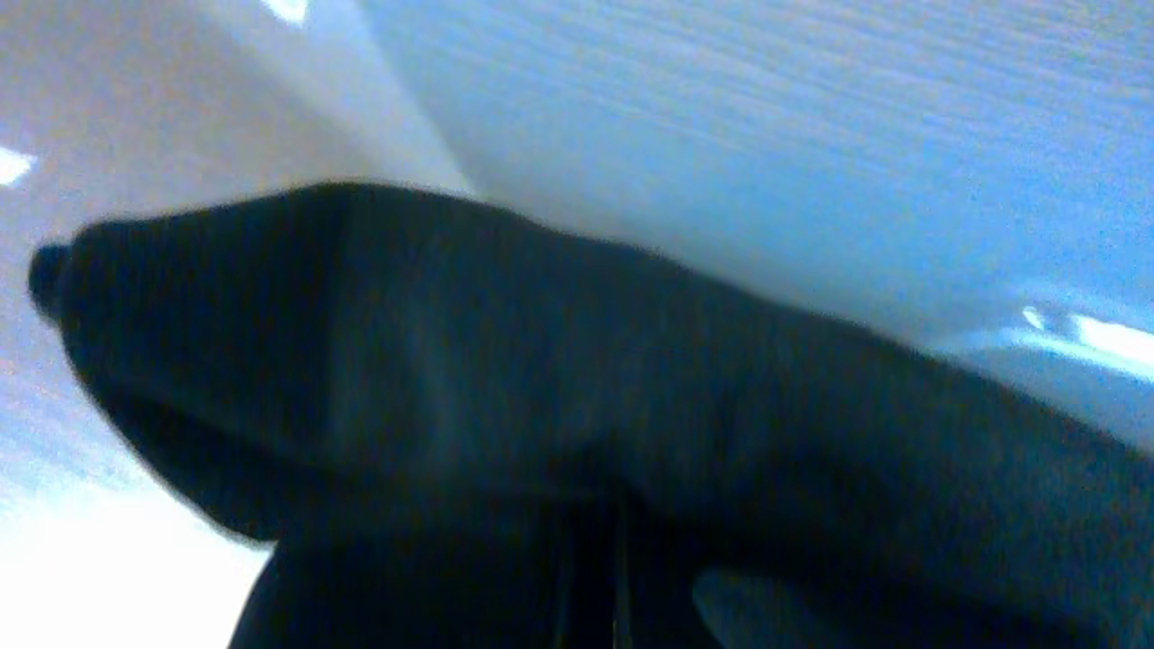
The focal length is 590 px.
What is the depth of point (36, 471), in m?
0.182
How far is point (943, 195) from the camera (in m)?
0.143
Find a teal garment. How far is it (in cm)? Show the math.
Pixel: (393, 368)
Opposite edges: (107, 415), (1062, 415)
Size in pixels = 1062 - 107 = 955 px
Physical size: about 26.1 cm
Distance = focal length * physical size / size in pixels = 590 * 26.1 / 955 = 16.1 cm
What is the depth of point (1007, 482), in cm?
13.8
